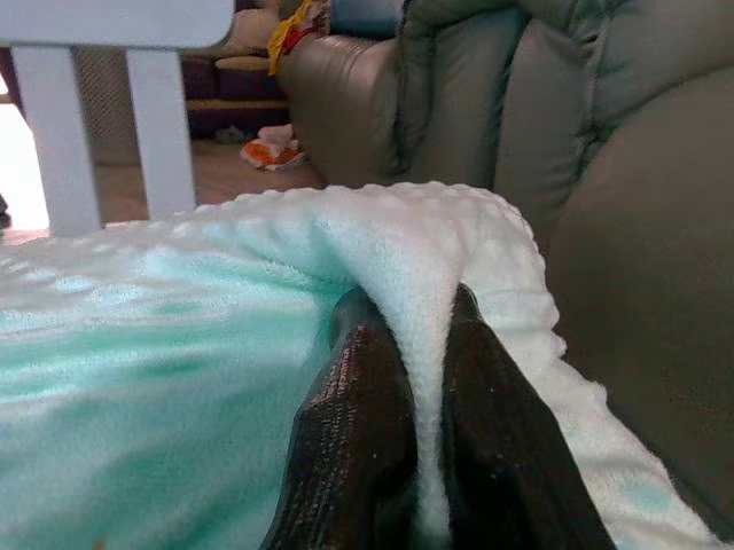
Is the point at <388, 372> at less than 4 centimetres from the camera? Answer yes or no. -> no
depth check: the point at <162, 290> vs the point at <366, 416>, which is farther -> point at <162, 290>
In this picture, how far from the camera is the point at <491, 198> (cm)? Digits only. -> 18.2
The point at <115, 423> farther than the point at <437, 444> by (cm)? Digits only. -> 2.6
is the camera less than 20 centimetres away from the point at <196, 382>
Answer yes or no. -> yes
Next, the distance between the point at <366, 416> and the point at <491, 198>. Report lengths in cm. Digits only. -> 13.8
